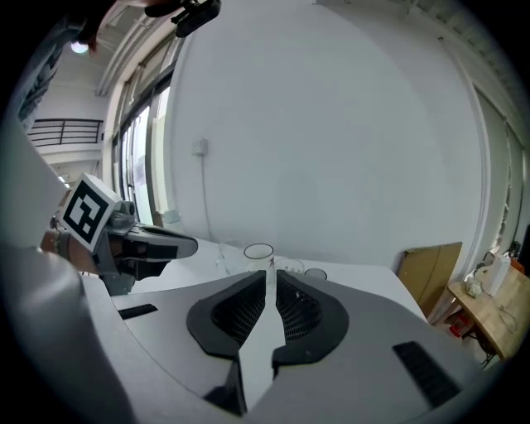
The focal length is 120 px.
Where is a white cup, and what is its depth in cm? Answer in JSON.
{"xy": [257, 252], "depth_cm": 32.9}
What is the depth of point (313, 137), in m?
0.45
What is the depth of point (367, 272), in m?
0.30
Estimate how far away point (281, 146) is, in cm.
49.5
